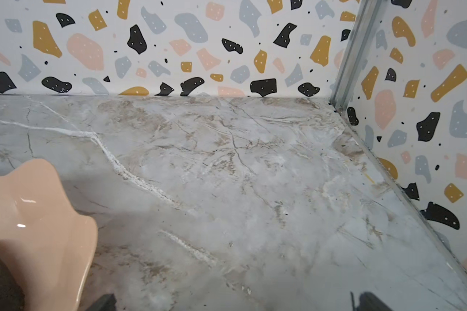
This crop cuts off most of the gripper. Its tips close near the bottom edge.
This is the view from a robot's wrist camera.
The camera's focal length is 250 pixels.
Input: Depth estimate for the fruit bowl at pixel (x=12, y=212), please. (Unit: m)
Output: 0.218m.
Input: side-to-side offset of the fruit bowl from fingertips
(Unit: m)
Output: 0.202m to the left.
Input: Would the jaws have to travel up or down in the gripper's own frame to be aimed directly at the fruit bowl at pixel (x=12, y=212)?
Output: Down.
